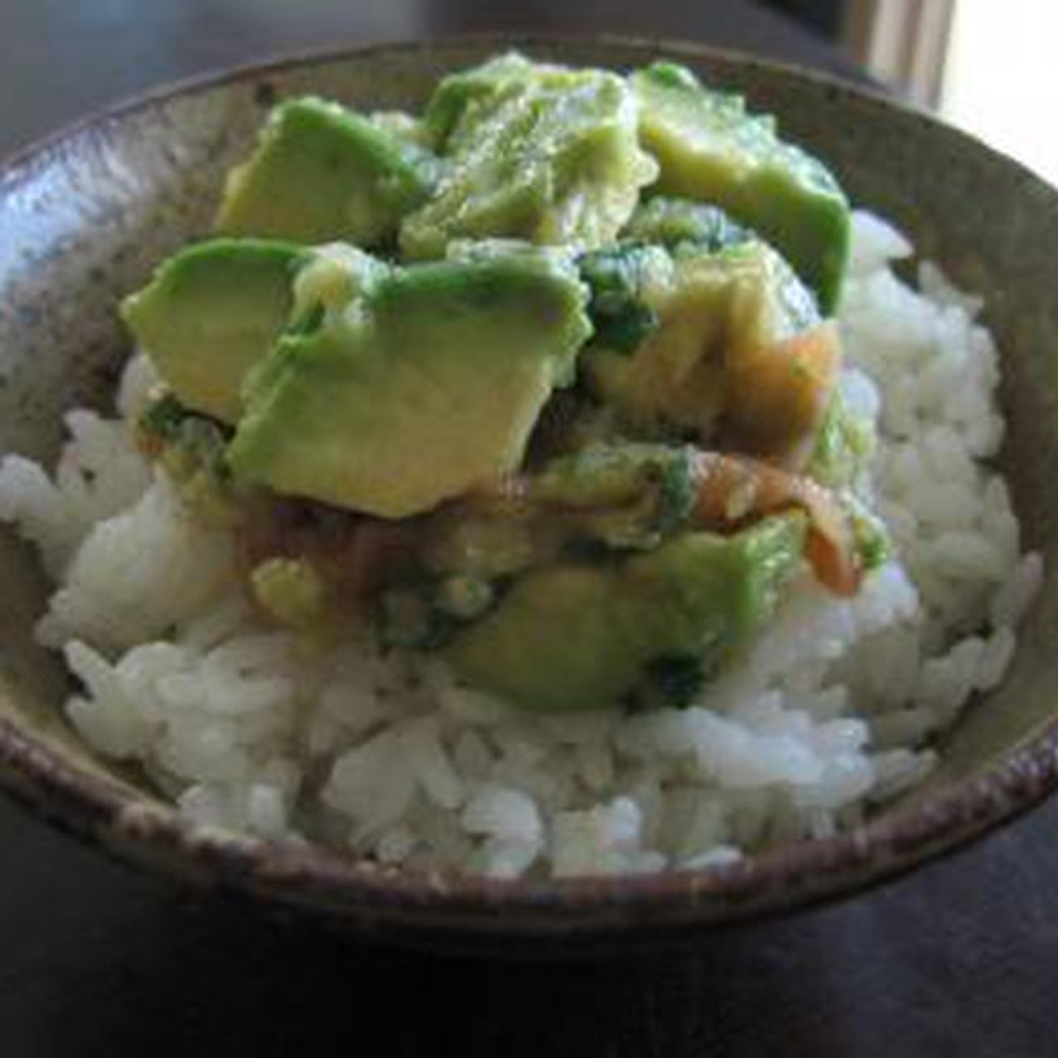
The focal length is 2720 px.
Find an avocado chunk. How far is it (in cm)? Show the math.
Pixel: (414, 384)
Opposite edges: (235, 473), (582, 295)
Apparent size = √((582 - 235)² + (473 - 295)²) = 390 px
Physical size ≈ 3.8 cm
Distance from the camera = focal length × physical size / apparent size = 2720 × 3.8 / 390 = 26.5 cm
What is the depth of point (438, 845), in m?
0.281
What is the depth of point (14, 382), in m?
0.322
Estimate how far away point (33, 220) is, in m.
0.330
